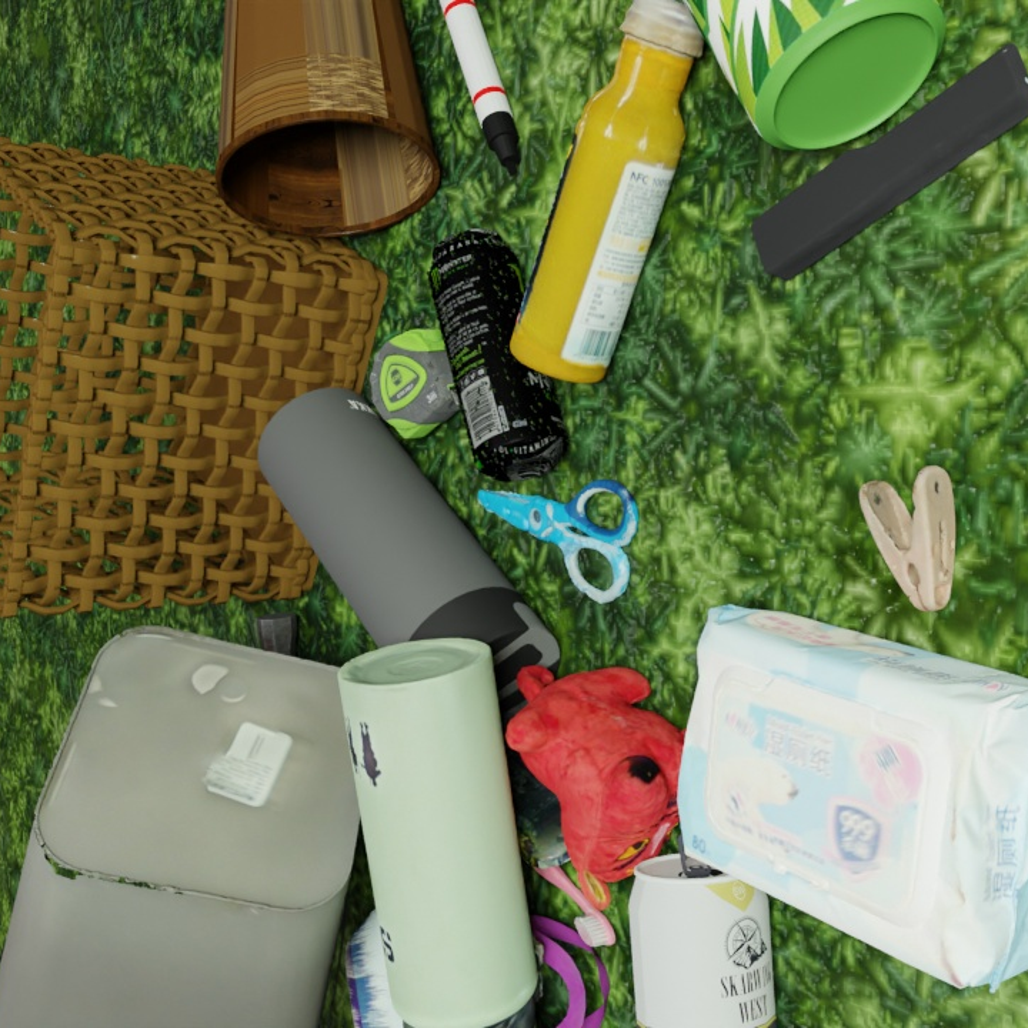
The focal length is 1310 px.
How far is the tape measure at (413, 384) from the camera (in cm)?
79.9
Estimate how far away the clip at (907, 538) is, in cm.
54.0
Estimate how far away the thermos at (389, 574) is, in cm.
77.6
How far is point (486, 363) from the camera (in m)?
0.698
